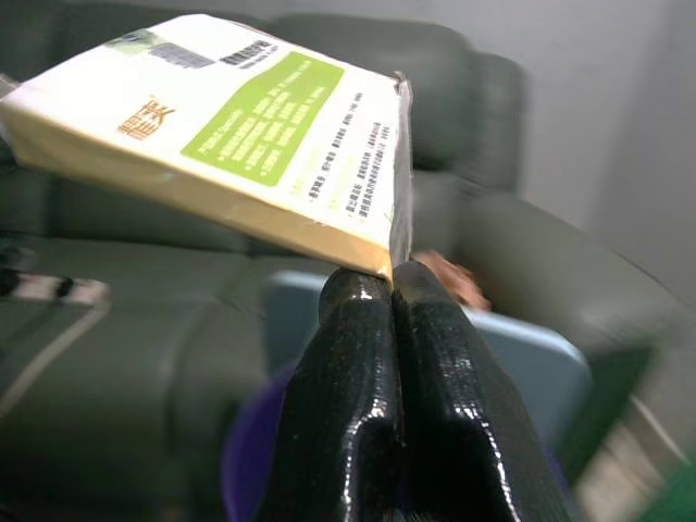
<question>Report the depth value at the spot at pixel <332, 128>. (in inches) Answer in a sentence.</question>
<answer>It's roughly 4.9 inches from the lens.</answer>
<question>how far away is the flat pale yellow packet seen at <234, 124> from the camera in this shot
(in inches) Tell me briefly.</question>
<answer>Roughly 4.1 inches from the viewpoint.</answer>
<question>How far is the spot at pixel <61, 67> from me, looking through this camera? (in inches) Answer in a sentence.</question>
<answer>It's roughly 3.8 inches from the lens.</answer>
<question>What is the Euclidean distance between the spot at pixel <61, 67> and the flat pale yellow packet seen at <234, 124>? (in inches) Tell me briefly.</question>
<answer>Somewhere around 1.5 inches.</answer>
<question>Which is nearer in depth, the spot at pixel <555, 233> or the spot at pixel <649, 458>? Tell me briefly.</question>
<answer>The spot at pixel <555, 233>.</answer>
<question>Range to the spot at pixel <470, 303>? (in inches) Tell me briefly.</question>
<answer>Close to 32.3 inches.</answer>
